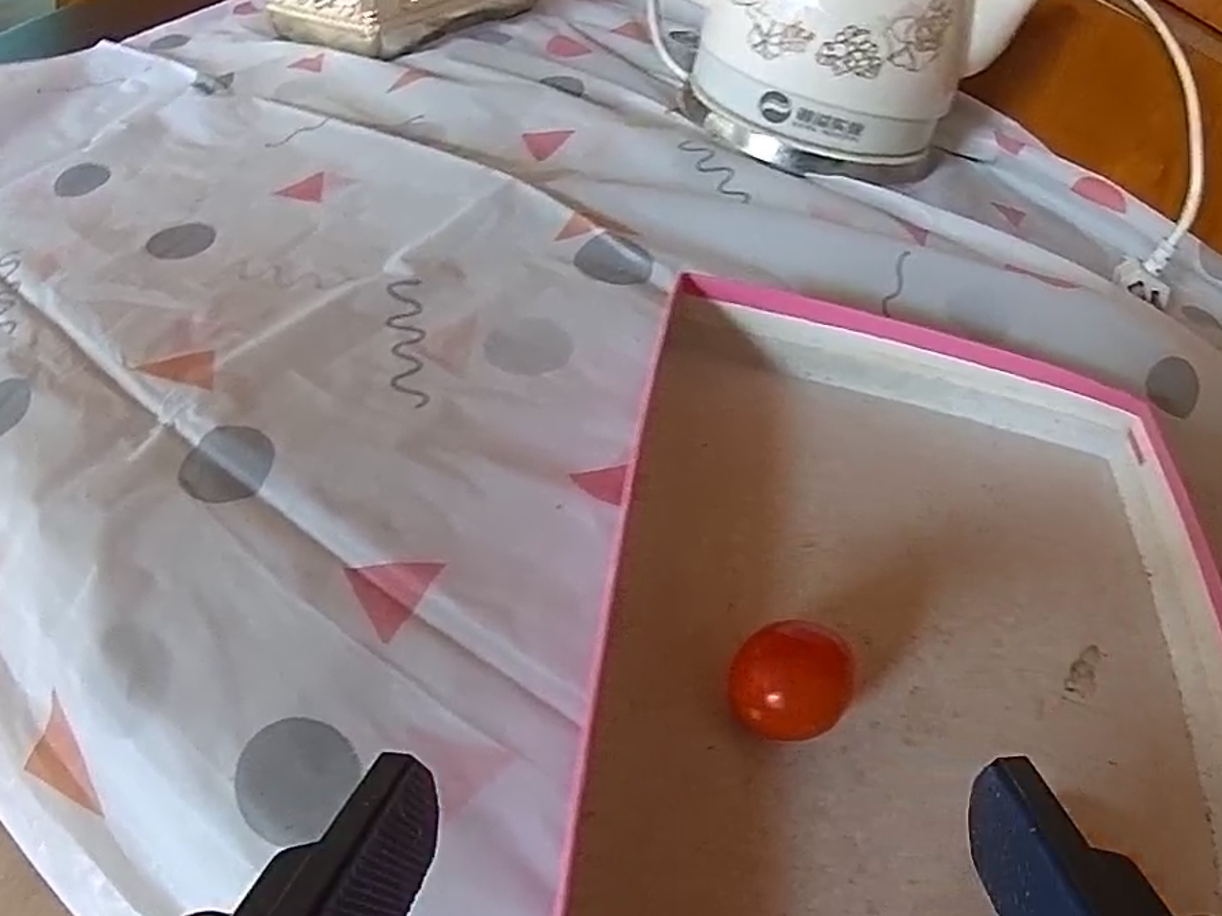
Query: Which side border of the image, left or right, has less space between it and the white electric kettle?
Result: right
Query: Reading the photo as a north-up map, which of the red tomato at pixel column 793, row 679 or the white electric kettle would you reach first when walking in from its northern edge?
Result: the white electric kettle
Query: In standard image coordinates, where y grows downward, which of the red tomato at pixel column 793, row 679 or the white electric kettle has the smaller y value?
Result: the white electric kettle
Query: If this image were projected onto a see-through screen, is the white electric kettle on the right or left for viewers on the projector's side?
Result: right
